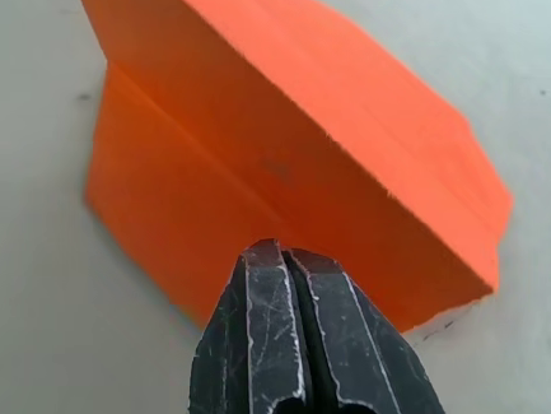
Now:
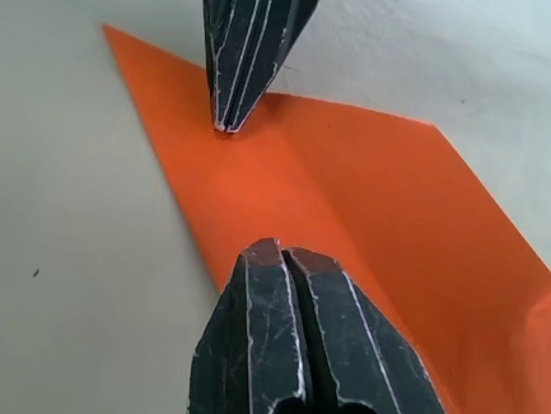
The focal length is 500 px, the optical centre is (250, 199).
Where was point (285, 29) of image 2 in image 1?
moved
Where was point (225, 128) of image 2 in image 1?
moved
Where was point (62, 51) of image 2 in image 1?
out of view
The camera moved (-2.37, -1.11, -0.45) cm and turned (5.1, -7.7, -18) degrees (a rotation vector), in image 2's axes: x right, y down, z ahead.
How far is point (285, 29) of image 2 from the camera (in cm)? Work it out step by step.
In image 1: it moved, so can't triangulate
Estimated depth ≈ 13.3 cm
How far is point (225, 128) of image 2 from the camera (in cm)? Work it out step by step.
In image 1: it moved, so can't triangulate
Estimated depth ≈ 13.3 cm
